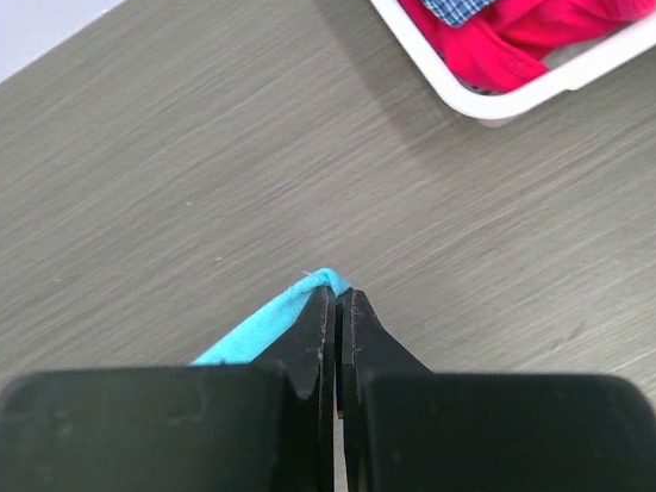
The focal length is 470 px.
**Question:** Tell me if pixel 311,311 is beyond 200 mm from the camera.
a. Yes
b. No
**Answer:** b

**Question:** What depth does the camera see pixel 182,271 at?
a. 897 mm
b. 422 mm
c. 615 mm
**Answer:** b

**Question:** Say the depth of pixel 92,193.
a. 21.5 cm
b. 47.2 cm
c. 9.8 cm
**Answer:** b

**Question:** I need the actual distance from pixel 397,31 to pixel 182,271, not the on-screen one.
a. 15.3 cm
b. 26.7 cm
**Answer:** b

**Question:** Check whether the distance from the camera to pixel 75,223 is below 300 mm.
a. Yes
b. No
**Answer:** b

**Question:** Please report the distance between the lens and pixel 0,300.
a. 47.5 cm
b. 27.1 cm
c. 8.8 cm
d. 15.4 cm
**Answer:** a

